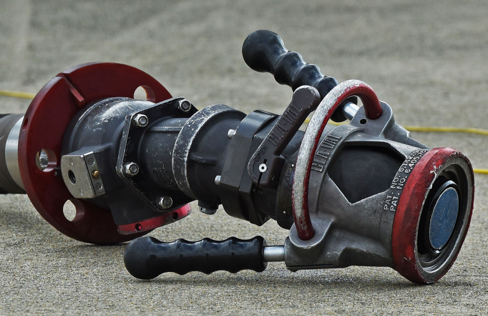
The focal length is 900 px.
Q1. How wide does the hand have to open to take the metal plate with screws at pixel column 82, row 175?
A. 16 cm
B. 8 cm
C. 4 cm
A1. C. 4 cm

Q2. What length does the black rubber handle at pixel column 192, row 256 have?
A. 13 cm
B. 54 cm
C. 27 cm
A2. A. 13 cm

Q3. Find the true width of the red metal flange at pixel column 52, row 135.
A. 11 cm
B. 37 cm
C. 20 cm
A3. C. 20 cm

Q4. Does the red curved handle loop at pixel column 313, row 143 or the red metal flange at pixel column 52, row 135 sit farther from the camera?
A. the red metal flange
B. the red curved handle loop
A4. A. the red metal flange

